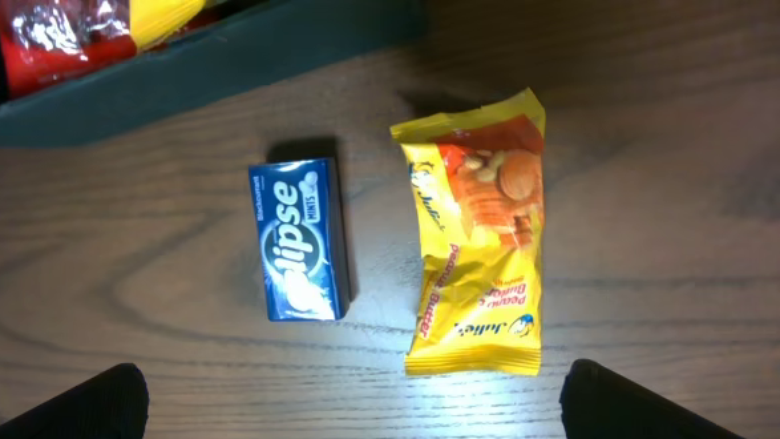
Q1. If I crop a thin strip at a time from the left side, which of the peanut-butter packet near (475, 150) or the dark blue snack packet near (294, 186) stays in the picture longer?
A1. The peanut-butter packet.

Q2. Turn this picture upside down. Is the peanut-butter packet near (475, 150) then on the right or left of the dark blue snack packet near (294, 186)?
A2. Left.

